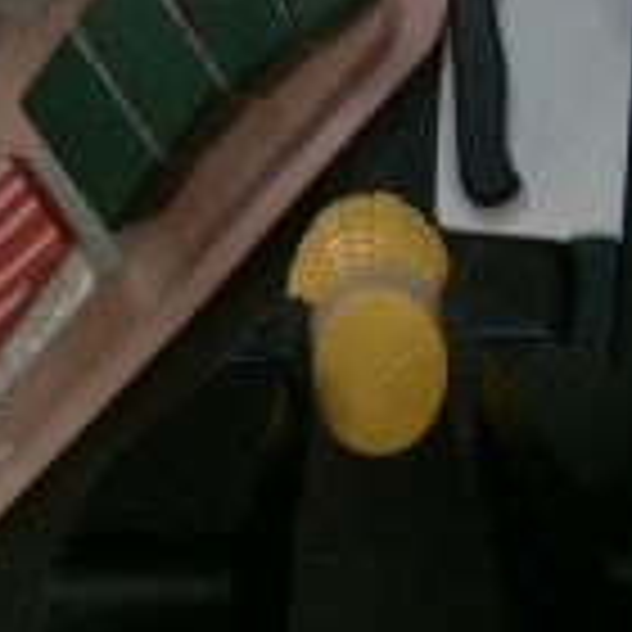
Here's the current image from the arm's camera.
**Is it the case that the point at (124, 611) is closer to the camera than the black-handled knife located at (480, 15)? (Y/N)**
Y

